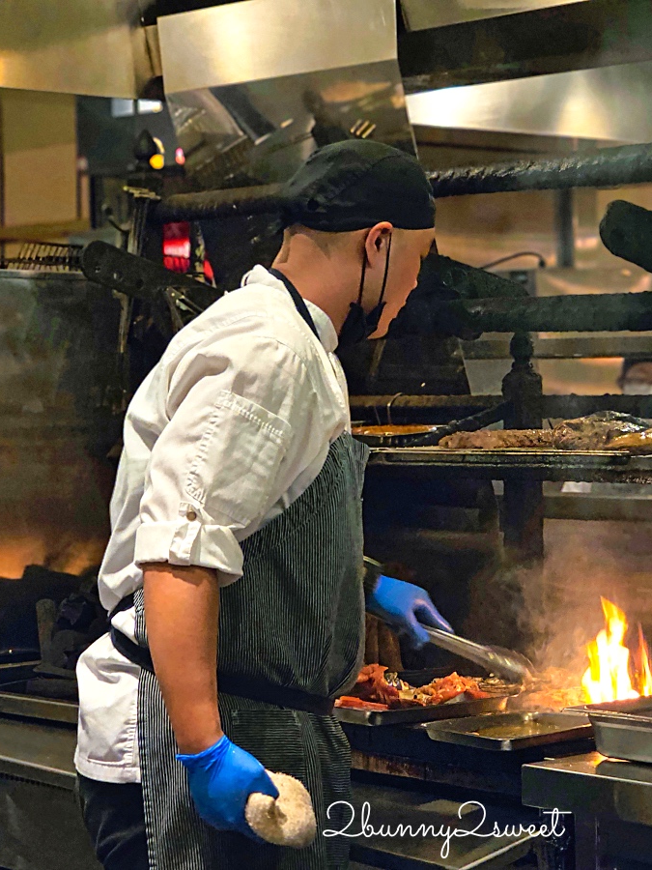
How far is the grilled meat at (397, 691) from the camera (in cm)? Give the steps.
Edge pixels: (354, 685), (487, 696)
Real span ≈ 26.4 cm
Span in pixels = √((487 − 354)² + (696 − 685)²) = 133 px
Focal length ≈ 1390 px
Distance = focal length × real span ÷ span in pixels = 1390 × 26.4 ÷ 133 = 275.9 cm
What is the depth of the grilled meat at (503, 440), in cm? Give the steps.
Edge pixels: (440, 439), (554, 439)
Real span ≈ 23.1 cm
Span in pixels = 554 − 440 = 114 px
Distance = focal length × real span ÷ span in pixels = 1390 × 23.1 ÷ 114 = 281.7 cm
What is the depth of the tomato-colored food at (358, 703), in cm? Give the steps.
Edge pixels: (334, 701), (388, 706)
Real span ≈ 10.4 cm
Span in pixels = √((388 − 334)² + (706 − 701)²) = 54 px
Distance = focal length × real span ÷ span in pixels = 1390 × 10.4 ÷ 54 = 267.7 cm
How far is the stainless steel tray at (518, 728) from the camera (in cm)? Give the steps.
Edge pixels: (426, 730), (592, 730)
Real span ≈ 28.7 cm
Span in pixels = 592 − 426 = 166 px
Distance = focal length × real span ÷ span in pixels = 1390 × 28.7 ÷ 166 = 240.3 cm
